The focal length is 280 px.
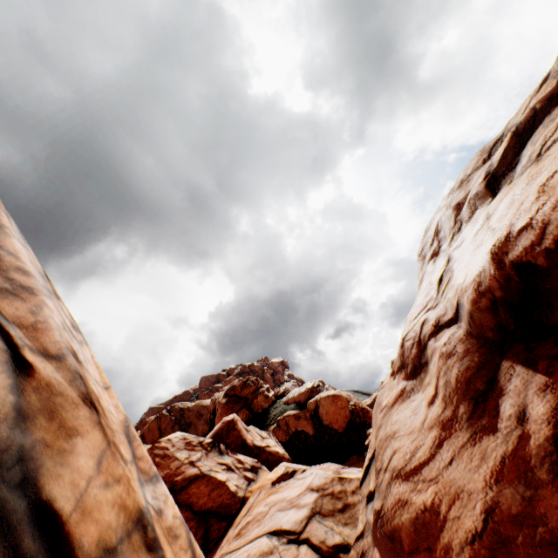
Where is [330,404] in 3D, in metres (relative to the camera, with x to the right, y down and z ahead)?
(7.39, 17.94, 39.72)

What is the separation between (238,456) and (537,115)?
2191cm

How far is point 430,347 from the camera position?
7473 mm

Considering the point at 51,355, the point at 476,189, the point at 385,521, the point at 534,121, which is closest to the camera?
the point at 51,355

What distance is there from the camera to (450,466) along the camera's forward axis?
475 centimetres

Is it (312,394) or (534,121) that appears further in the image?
(312,394)

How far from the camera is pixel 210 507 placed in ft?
46.0

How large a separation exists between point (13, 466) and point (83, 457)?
1.18 m

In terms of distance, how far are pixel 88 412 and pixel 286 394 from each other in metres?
53.7

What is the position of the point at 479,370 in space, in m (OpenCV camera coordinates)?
(3.80, 1.75, 5.30)

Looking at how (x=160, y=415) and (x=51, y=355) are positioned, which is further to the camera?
(x=160, y=415)

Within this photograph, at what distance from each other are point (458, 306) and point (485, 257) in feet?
4.55

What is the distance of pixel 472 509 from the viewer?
3.98 m

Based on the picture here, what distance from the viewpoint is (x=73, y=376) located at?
4.89 m

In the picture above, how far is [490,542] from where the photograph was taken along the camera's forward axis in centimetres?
356

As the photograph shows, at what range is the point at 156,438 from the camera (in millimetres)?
64750

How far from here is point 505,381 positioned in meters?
4.80

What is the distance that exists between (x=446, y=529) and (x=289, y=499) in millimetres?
8408

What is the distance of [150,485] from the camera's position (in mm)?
5957

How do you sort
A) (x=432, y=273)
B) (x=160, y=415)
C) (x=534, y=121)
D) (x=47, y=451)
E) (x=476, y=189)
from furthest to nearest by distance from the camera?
(x=160, y=415), (x=432, y=273), (x=476, y=189), (x=534, y=121), (x=47, y=451)

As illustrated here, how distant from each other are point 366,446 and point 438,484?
3434cm

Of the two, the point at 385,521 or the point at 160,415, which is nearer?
the point at 385,521

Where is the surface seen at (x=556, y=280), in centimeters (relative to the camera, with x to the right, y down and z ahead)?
(435, 2, 437)
